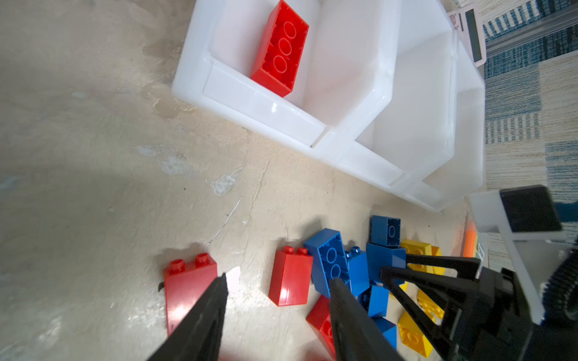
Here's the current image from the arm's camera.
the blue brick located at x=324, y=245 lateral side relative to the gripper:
right
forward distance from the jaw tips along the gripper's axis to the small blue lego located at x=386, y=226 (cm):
12.6
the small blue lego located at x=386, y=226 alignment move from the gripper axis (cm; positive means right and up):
(13.0, -7.1)
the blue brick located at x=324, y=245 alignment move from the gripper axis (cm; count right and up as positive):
(4.3, -4.8)
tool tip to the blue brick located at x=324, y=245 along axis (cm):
7.6
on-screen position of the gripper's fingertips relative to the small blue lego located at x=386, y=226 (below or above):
below
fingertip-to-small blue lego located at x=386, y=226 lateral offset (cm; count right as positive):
13.0
